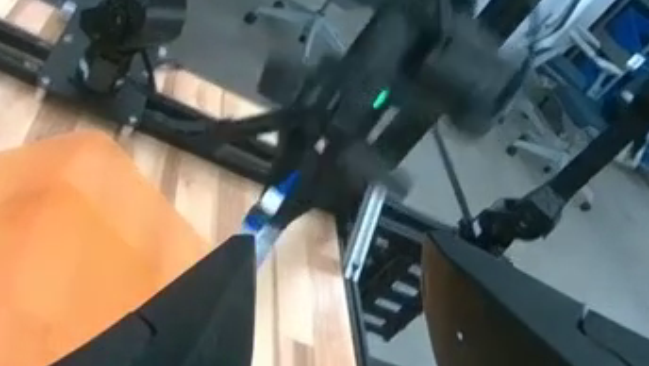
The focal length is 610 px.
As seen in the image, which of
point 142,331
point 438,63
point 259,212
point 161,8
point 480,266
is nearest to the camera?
point 142,331

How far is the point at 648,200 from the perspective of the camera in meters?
4.815

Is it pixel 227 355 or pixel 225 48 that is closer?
pixel 227 355

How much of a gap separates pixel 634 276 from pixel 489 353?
3.896 metres

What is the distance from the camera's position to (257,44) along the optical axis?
303.7cm

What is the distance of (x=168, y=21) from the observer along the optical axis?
0.657 m

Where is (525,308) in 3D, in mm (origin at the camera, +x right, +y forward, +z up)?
(24, 77, -15)

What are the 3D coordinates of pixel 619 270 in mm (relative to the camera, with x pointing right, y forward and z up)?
(1618, 3466, -478)

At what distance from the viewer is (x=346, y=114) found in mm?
502

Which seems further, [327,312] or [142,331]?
[327,312]

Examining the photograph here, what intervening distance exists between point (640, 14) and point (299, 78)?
177.96 inches

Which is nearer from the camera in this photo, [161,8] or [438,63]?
[438,63]

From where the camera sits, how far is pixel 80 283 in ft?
1.809

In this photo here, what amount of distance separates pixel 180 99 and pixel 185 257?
0.307m

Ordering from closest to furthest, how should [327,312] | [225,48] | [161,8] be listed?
1. [161,8]
2. [327,312]
3. [225,48]

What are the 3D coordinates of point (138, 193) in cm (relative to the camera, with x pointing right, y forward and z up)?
(-18.9, 61.2, -1.0)

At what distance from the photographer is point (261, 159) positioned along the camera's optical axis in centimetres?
84.9

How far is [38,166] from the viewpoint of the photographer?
0.572 m

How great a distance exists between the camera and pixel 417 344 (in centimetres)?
209.1

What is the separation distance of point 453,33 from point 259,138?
17.05 inches

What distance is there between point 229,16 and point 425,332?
6.114ft

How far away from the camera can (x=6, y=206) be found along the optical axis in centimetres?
56.0

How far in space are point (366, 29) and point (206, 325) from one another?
1.531 ft
